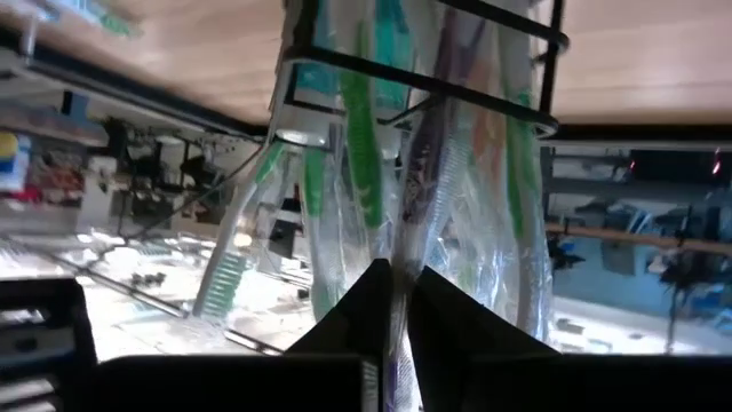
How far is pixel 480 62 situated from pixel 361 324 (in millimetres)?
73

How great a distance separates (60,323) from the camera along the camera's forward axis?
14.5cm

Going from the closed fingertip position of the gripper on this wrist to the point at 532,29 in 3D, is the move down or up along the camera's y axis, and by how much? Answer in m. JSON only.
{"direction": "up", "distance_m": 0.065}

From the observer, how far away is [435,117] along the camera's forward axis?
3.75 inches

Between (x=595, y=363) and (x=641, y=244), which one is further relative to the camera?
(x=641, y=244)

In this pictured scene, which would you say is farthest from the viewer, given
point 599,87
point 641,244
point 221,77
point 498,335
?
point 641,244

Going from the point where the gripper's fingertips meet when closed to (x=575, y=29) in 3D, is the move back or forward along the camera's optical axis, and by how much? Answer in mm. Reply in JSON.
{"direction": "forward", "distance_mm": 119}

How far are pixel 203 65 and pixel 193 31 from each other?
0.09 m

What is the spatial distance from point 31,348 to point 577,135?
0.46m

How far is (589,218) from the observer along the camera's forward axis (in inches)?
115.86

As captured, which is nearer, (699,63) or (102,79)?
(699,63)

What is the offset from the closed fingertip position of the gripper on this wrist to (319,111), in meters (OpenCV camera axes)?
(-0.031, -0.062, 0.051)

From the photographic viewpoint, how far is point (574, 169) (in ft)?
9.46

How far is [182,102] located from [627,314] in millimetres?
3603

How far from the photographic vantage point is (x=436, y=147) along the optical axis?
96 millimetres

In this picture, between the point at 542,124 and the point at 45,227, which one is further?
the point at 45,227

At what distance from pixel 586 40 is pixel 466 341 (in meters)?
0.26

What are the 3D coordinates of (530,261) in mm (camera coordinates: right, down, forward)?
(48, 15, 110)

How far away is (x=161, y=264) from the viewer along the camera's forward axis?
15.206 feet

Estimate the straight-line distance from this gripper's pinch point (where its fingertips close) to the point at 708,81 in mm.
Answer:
304

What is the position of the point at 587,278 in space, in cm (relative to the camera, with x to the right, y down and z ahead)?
(184.5, 58.2, 310.5)

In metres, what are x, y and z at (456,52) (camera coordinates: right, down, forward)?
(0.023, -0.040, 0.095)

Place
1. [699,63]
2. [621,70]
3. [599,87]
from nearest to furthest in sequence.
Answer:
[699,63]
[621,70]
[599,87]

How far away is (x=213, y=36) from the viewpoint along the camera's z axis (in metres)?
0.32

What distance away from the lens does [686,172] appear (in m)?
2.34

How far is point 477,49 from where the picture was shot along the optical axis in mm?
96

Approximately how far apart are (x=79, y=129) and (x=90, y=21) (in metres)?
1.37
